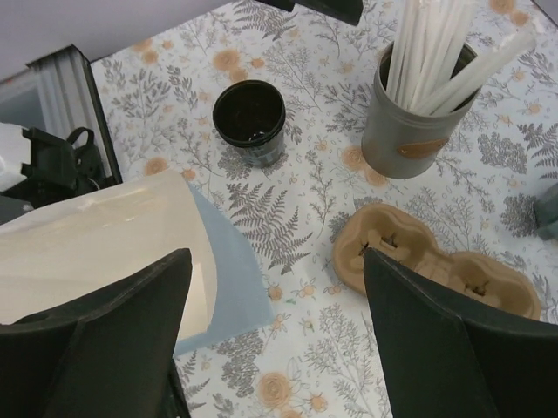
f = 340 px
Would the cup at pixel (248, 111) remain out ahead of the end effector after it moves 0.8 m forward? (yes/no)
No
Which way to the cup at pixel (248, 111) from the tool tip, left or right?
Confirmed: left.
